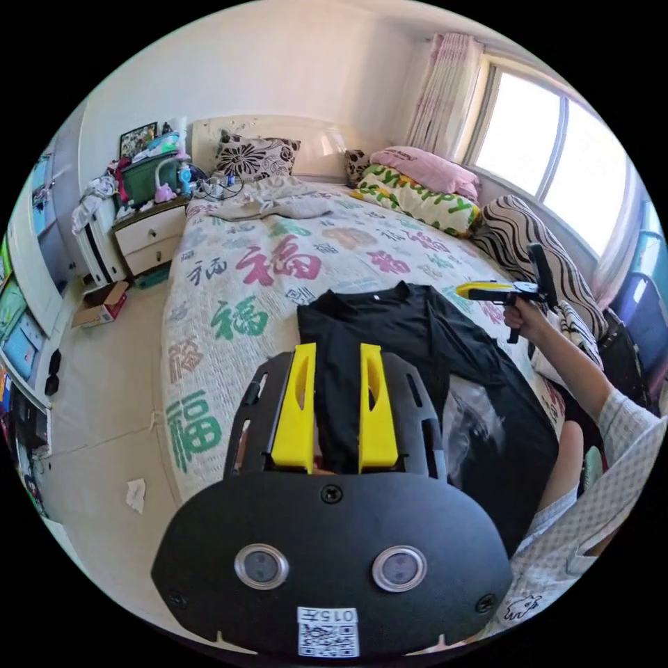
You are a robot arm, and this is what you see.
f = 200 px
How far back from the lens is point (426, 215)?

1050 mm

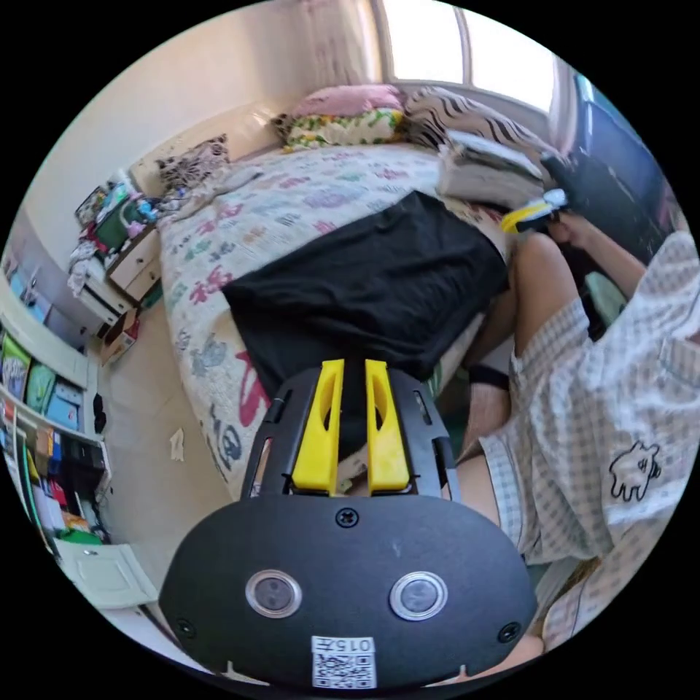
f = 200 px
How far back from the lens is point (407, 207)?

433 mm

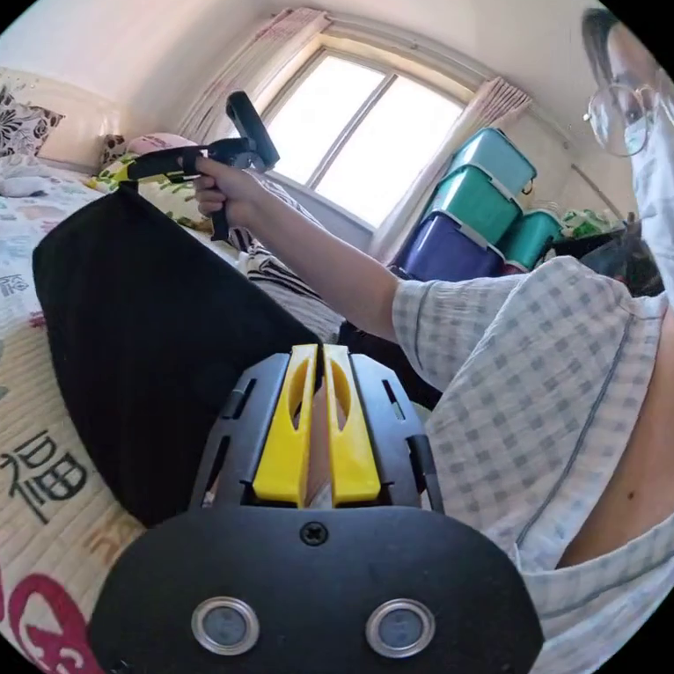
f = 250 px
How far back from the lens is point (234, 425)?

75 mm

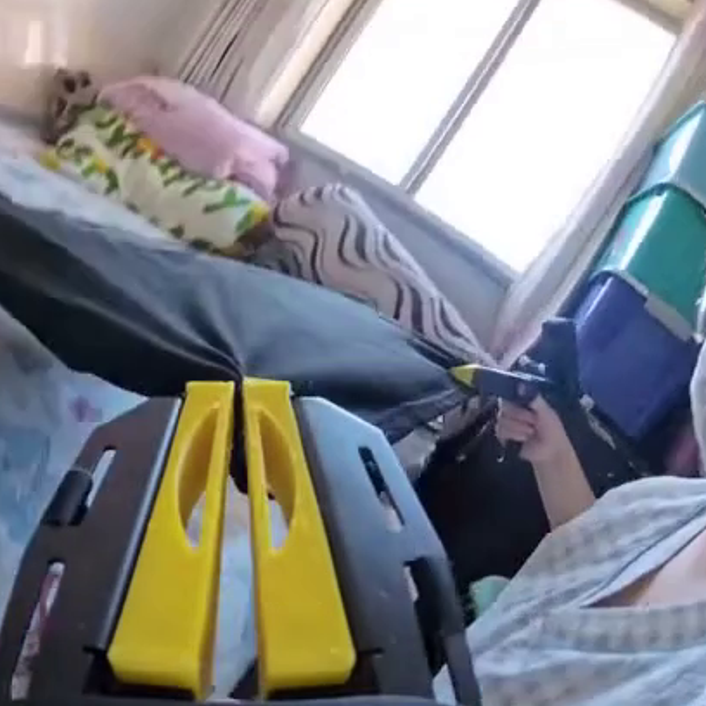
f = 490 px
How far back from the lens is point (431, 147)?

2192 mm

